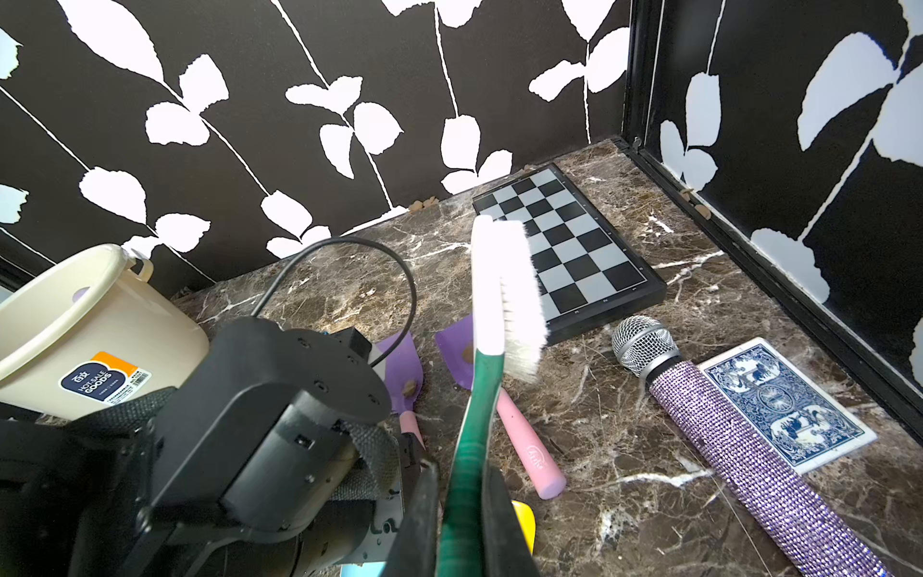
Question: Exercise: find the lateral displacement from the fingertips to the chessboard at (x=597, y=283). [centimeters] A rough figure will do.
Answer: 15 centimeters right, more or less.

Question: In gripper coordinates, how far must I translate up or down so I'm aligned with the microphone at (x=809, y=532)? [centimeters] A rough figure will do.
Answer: The TCP, moving up or down in the gripper's own frame to center on the microphone at (x=809, y=532), needs to go 12 centimeters down.

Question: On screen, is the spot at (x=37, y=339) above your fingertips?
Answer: Yes.

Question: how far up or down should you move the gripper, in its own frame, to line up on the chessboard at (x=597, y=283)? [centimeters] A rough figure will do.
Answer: The up/down offset of the chessboard at (x=597, y=283) from the tool axis, in the gripper's own frame, is 6 centimeters down.

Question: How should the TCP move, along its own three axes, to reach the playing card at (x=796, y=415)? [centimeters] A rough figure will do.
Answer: It's 26 centimeters right, 10 centimeters down and 12 centimeters forward.

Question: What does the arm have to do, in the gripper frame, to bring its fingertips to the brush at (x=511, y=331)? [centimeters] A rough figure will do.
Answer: The TCP reaches the brush at (x=511, y=331) after a tool-frame translation of 2 centimeters right, 2 centimeters up and 4 centimeters forward.

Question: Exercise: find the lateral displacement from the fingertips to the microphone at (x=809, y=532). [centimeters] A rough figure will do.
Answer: 22 centimeters right, more or less.

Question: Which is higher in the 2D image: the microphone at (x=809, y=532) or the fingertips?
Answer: The fingertips are higher in the 2D image.

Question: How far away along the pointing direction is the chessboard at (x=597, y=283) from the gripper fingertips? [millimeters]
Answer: I'd say 268 millimeters.

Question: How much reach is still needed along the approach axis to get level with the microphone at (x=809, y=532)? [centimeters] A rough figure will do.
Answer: About 6 centimeters along the axis.

